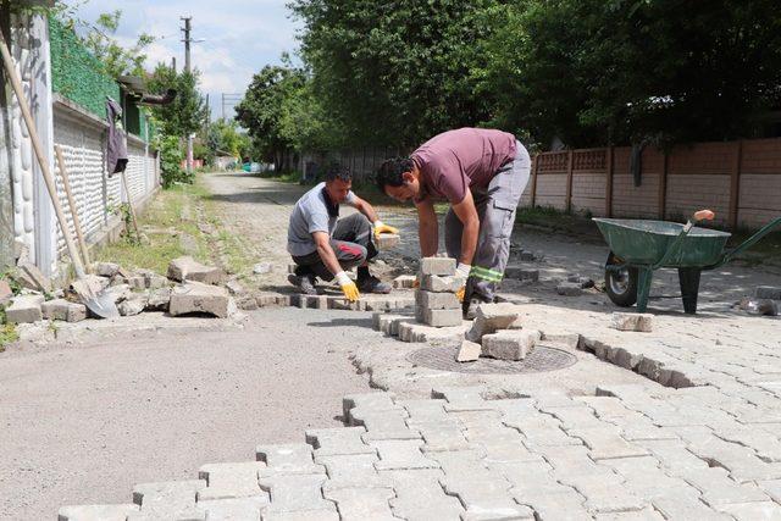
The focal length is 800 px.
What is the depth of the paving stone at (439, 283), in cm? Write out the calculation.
Edges: (418, 283), (464, 284)
Real size ≈ 34.3 cm
Size in pixels = √((464 − 418)² + (284 − 283)²) = 46 px
Distance from the camera = focal length × real size ÷ size in pixels = 800 × 34.3 ÷ 46 = 596.5 cm
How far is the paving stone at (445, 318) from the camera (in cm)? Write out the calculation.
Edges: (423, 318), (463, 318)
Real size ≈ 29.6 cm
Size in pixels = 463 − 423 = 40 px
Distance from the camera = focal length × real size ÷ size in pixels = 800 × 29.6 ÷ 40 = 592.0 cm
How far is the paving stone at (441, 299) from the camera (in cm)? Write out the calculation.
Edges: (415, 299), (461, 304)
Real size ≈ 34.5 cm
Size in pixels = √((461 − 415)² + (304 − 299)²) = 46 px
Distance from the camera = focal length × real size ÷ size in pixels = 800 × 34.5 ÷ 46 = 600.0 cm
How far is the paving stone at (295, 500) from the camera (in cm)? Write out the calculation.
Edges: (261, 512), (337, 512)
Real size ≈ 27.6 cm
Size in pixels = 337 − 261 = 76 px
Distance from the camera = focal length × real size ÷ size in pixels = 800 × 27.6 ÷ 76 = 290.5 cm
